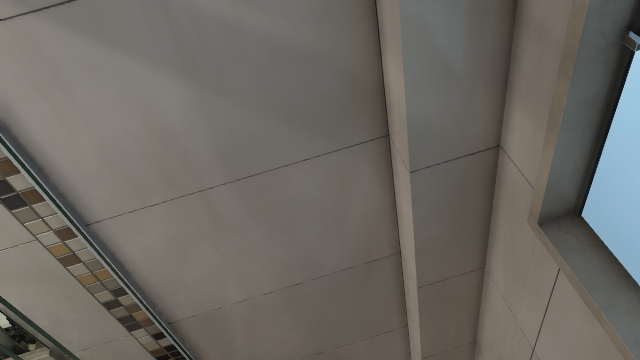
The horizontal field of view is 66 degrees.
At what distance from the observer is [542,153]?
32.70 inches

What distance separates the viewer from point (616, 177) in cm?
79.0

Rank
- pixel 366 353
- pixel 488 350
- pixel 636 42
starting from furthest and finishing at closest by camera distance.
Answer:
pixel 366 353, pixel 488 350, pixel 636 42

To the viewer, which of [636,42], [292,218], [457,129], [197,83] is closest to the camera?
[636,42]

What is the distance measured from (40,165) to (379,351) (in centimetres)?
133.9

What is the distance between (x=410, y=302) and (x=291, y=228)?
20.48 inches

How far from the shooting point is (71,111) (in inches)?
34.19

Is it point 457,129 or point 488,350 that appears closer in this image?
point 457,129

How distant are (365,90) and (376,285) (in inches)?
28.46

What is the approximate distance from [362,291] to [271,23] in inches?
36.44

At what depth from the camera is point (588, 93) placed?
2.365 ft

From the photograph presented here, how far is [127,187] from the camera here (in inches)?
39.95

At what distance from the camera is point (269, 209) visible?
3.806 feet

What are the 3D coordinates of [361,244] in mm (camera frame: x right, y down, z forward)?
(113, 176, 1340)

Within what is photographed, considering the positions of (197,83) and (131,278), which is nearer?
(197,83)

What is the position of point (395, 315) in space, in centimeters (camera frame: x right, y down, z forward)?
(25.5, 45.7, 166.2)

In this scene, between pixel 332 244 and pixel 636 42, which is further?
pixel 332 244

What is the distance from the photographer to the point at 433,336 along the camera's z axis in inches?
61.06

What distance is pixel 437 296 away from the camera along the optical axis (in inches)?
54.32

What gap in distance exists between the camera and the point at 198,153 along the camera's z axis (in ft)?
3.274

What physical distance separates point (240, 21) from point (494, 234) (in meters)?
0.773

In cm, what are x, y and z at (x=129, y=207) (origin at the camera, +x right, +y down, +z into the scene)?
(-40.7, 5.9, 105.3)

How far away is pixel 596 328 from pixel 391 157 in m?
0.525
